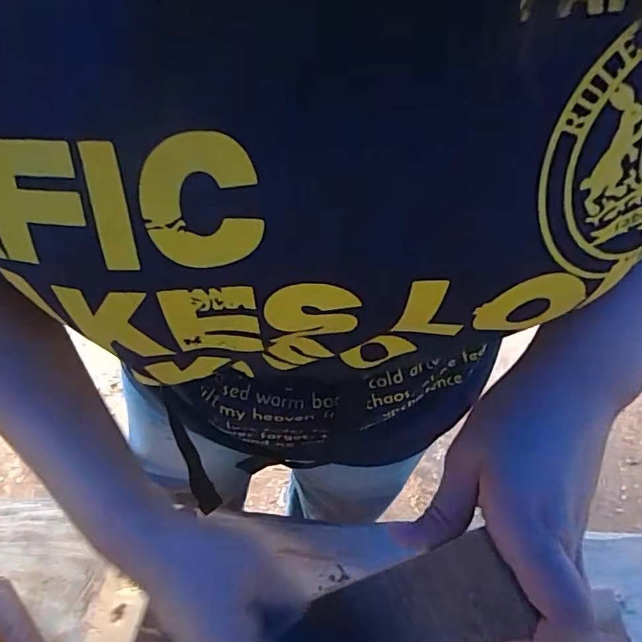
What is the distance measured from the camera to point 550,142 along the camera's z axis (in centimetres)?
16.1

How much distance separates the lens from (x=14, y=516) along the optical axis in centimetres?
56.1

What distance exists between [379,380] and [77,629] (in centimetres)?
43.5

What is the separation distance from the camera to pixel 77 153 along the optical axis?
15.7cm

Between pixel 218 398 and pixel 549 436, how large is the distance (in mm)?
216

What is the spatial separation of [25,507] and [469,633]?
1.786 ft

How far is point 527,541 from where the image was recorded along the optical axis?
22.4cm

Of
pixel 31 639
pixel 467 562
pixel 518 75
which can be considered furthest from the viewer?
pixel 31 639

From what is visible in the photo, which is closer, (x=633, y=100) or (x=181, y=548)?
(x=633, y=100)

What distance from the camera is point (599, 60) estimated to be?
0.151m

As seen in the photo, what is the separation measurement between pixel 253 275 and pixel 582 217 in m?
0.104

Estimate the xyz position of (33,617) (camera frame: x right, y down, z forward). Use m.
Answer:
(-0.308, 0.317, 0.494)

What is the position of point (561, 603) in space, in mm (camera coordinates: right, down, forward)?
(96, 116, 211)

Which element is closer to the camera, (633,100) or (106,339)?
(633,100)

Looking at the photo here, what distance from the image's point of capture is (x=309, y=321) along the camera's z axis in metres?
0.198

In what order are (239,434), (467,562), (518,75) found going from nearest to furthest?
(518,75)
(467,562)
(239,434)

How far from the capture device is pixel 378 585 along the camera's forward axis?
0.272 m

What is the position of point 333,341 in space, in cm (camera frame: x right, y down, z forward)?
(0.3, 1.0, 22.2)

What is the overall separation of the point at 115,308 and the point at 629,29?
0.557 ft

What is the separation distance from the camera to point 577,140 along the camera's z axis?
16.1 cm

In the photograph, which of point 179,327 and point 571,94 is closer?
point 571,94

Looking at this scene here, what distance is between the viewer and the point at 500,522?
23.2 cm

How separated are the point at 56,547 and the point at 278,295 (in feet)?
1.749
